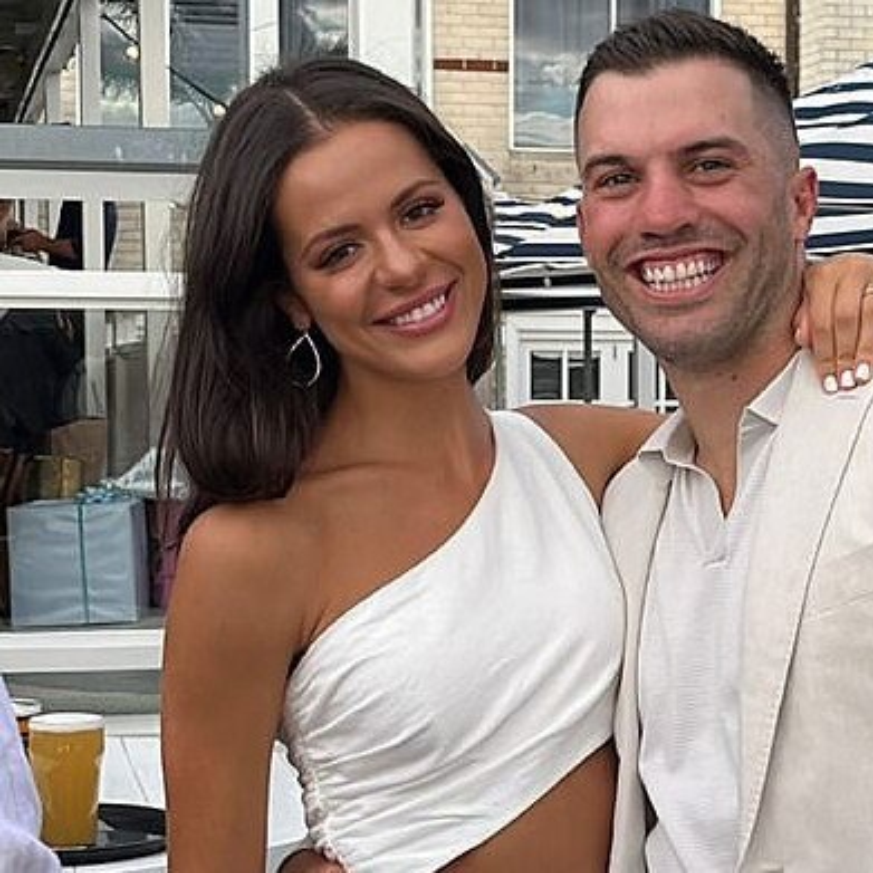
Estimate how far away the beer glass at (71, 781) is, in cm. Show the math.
Endpoints: (66, 712), (66, 850)
Physical span ≈ 21.8 cm
Apparent span = 850 - 712 = 138 px
Focal length ≈ 1860 px
Distance from the camera = focal length × physical span / apparent span = 1860 × 21.8 / 138 = 293.8 cm
